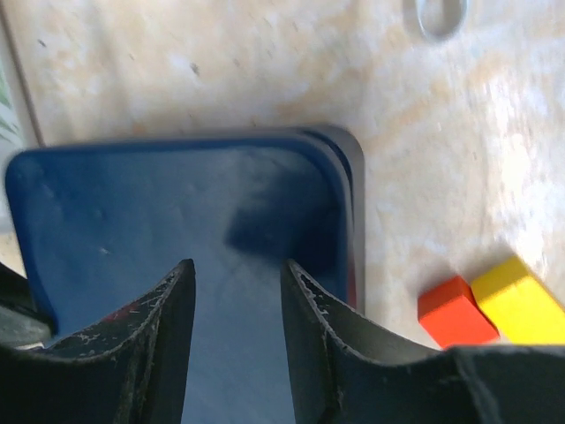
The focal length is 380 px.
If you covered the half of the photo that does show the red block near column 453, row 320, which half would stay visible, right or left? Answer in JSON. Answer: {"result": "left"}
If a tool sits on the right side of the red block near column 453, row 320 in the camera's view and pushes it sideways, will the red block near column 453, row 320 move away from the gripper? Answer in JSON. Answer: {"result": "no"}
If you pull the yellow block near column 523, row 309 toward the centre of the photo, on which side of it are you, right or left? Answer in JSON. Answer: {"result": "left"}
